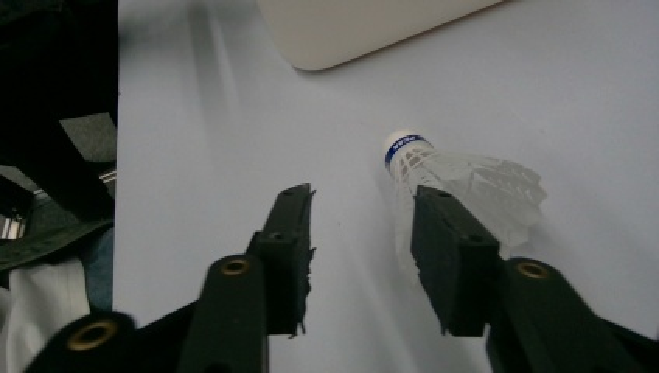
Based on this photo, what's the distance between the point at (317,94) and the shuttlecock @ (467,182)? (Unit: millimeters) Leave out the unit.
146

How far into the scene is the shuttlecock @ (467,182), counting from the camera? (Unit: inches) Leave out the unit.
5.1

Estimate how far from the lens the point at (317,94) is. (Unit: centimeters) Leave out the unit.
24.5

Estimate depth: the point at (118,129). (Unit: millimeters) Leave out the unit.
276

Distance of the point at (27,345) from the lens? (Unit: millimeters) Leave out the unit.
252

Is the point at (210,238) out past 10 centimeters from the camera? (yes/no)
Yes

